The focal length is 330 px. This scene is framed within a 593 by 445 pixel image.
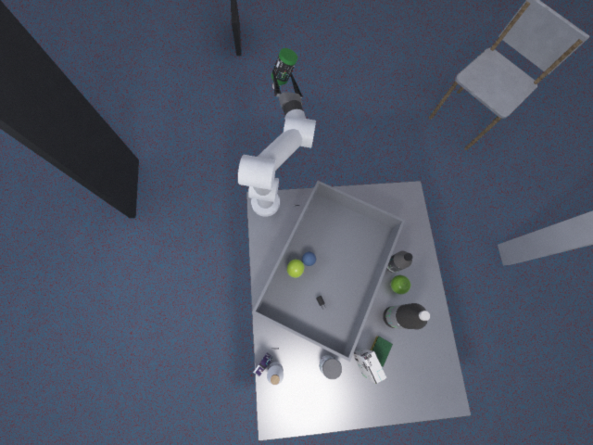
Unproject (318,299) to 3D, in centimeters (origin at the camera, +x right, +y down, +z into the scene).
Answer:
(8.9, 31.6, 133.2)

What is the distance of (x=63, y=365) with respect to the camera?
202.0 centimetres

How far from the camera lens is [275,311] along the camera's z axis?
1336 millimetres

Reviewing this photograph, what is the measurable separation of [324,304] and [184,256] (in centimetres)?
127.0

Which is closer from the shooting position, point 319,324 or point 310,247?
point 319,324

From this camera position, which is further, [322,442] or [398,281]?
[322,442]

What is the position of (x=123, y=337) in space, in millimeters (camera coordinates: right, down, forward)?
(-1103, 736, 2084)

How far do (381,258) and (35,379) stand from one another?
219.3cm

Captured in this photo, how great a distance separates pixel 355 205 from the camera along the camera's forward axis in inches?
55.79

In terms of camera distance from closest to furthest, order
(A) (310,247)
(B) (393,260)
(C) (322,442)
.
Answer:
(B) (393,260)
(A) (310,247)
(C) (322,442)

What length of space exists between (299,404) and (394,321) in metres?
0.48

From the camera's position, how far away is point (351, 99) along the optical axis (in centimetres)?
270.0

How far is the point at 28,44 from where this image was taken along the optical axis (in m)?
1.36

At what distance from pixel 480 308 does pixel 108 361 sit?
246.7 cm

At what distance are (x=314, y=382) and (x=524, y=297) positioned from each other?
1.85m

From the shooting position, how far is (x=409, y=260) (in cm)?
124.0

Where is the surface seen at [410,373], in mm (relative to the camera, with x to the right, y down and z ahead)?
(450, 597, 1295)

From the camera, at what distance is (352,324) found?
1.33 meters

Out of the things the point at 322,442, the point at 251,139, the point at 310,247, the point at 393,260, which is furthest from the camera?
the point at 251,139

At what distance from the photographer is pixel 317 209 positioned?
58.02 inches

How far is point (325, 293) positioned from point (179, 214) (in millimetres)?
1413

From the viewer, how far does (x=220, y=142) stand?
8.282 ft

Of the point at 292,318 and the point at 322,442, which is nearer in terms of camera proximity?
the point at 292,318
